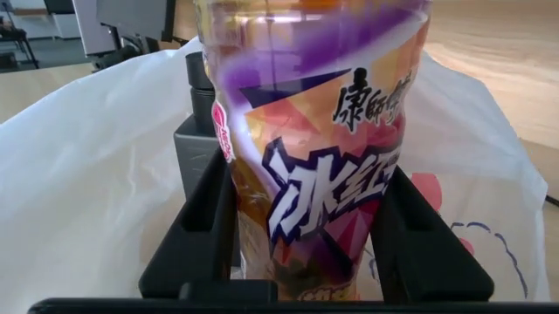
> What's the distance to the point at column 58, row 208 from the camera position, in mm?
171mm
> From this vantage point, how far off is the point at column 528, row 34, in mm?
300mm
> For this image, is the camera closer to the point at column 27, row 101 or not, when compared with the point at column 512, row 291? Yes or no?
no
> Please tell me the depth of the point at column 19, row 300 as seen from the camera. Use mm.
169mm
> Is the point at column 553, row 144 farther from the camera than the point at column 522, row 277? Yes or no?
yes
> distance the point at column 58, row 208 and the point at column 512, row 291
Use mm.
311mm
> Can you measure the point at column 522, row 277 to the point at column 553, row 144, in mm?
205mm
